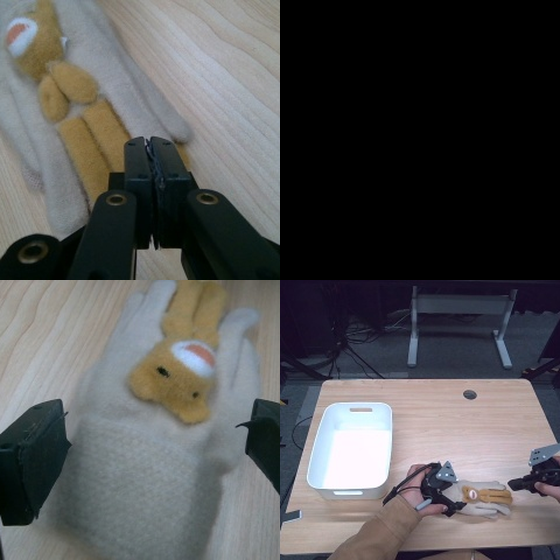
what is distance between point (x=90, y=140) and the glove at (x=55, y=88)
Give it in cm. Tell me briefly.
I'd say 4cm.

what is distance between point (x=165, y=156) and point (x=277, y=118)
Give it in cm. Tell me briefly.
I'd say 11cm.

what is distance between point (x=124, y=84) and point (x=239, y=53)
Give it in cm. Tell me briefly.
I'd say 9cm.

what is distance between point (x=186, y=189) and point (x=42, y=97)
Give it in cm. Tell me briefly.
I'd say 11cm.

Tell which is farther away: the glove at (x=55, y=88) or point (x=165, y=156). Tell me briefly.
The glove at (x=55, y=88) sits farther back.

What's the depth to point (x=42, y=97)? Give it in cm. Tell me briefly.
Looks like 15cm.

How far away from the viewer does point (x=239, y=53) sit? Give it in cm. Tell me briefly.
Roughly 18cm.

